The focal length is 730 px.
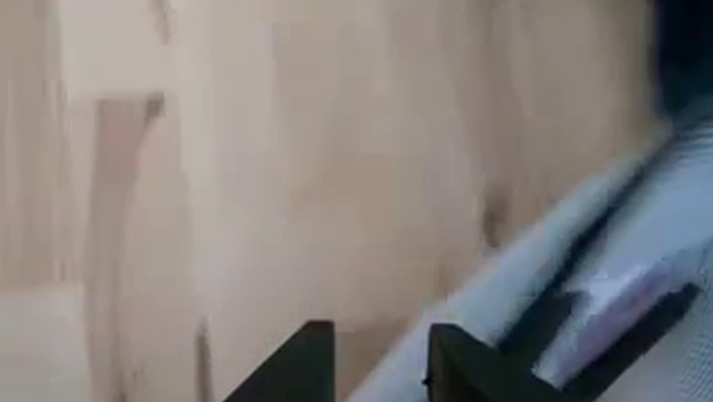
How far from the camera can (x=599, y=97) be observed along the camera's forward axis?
38.0 cm

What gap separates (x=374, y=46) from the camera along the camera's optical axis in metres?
0.33

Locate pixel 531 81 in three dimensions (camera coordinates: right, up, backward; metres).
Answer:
(0.085, 0.058, -0.365)

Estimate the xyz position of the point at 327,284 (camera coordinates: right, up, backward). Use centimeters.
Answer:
(-1.2, -3.5, -30.2)

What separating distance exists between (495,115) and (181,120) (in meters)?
0.15

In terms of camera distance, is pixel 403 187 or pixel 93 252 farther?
pixel 403 187

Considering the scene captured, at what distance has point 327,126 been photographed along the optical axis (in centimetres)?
31.5

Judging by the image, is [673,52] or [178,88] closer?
[178,88]

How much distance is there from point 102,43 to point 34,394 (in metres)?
0.14

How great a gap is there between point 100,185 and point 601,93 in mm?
252

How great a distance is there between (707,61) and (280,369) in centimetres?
36.0

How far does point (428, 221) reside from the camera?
12.87 inches

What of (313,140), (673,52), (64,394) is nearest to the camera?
(64,394)

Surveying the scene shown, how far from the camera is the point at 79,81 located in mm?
276

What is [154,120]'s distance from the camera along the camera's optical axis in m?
0.28

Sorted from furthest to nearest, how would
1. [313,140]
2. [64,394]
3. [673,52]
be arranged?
[673,52] > [313,140] > [64,394]

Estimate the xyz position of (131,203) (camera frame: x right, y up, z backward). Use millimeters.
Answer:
(-86, -1, -275)

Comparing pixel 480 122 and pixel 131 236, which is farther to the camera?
pixel 480 122

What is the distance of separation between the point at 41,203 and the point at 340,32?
14.6cm

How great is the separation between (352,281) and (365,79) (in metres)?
0.09

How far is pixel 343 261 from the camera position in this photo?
30.6cm

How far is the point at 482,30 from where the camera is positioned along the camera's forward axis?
35.8 cm

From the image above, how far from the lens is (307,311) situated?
29.6 cm
